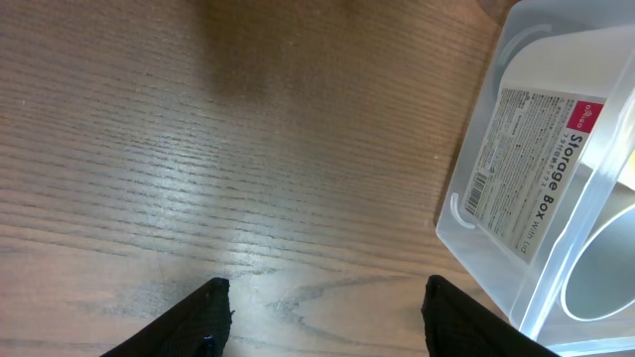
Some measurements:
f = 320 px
the container at pixel (561, 73) horizontal offset from tool tip: 4.3 inches to the right
fingertips to the container at pixel (561, 73) along approach axis: 3.2 inches
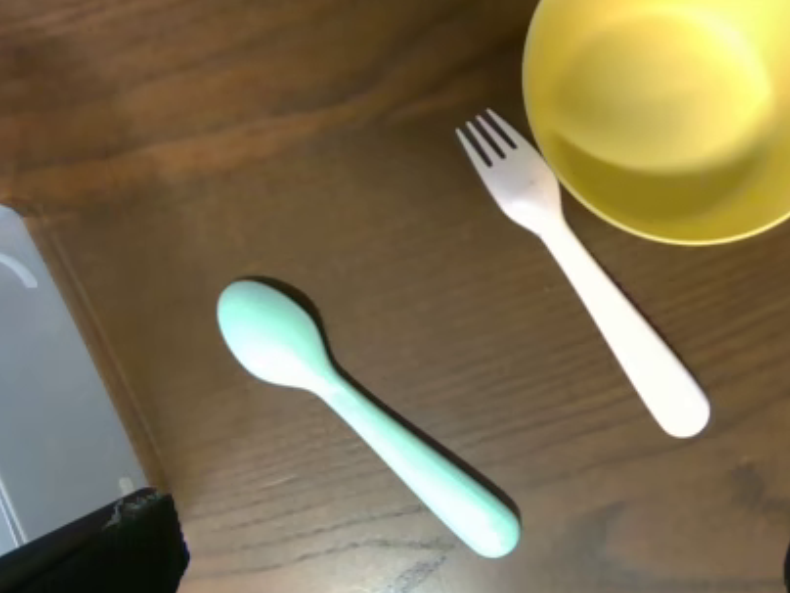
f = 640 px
the yellow cup horizontal offset from tool tip: 3.6 inches to the right
fingertips to the yellow cup along approach axis: 8.4 inches
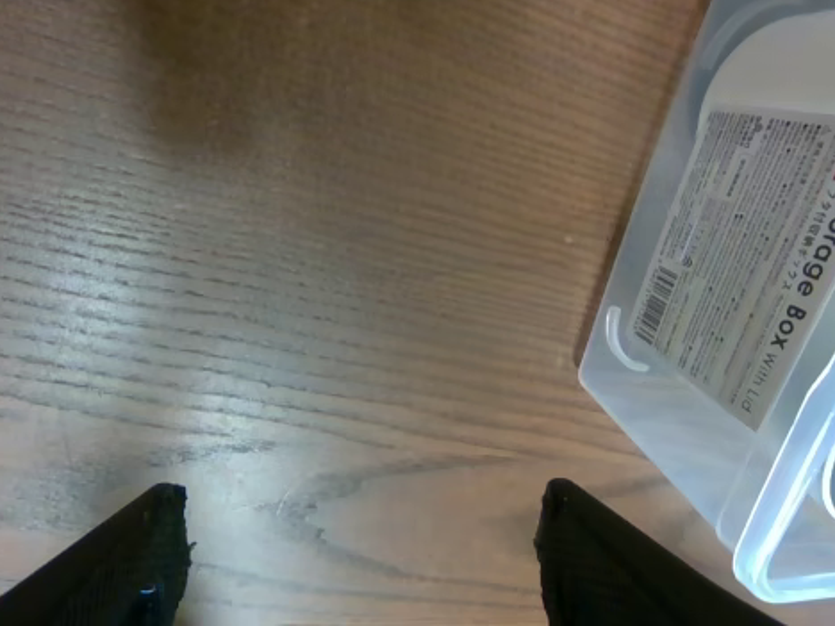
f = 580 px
the container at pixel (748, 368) horizontal offset from tool tip: 3.8 inches to the right
fingertips to the container along approach axis: 2.0 inches
